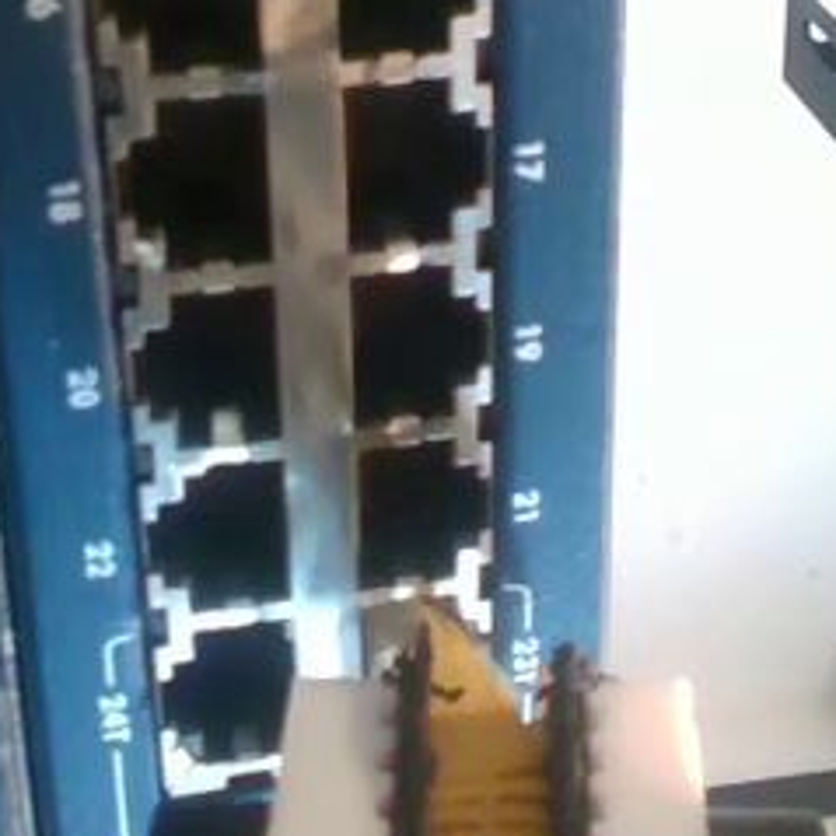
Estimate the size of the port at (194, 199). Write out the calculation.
Physical span ≈ 1.1 cm
Edge pixels: (194, 103), (194, 267)
Span in pixels = 267 - 103 = 164 px
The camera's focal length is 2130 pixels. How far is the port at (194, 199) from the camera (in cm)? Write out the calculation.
Depth = focal length * physical span / span in pixels = 2130 * 1.1 / 164 = 14.3 cm
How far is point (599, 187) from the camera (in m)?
0.149
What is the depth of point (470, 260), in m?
0.149
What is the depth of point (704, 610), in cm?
420.4
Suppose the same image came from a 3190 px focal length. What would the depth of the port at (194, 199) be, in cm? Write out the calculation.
Depth = focal length * physical span / span in pixels = 3190 * 1.1 / 164 = 21.4 cm
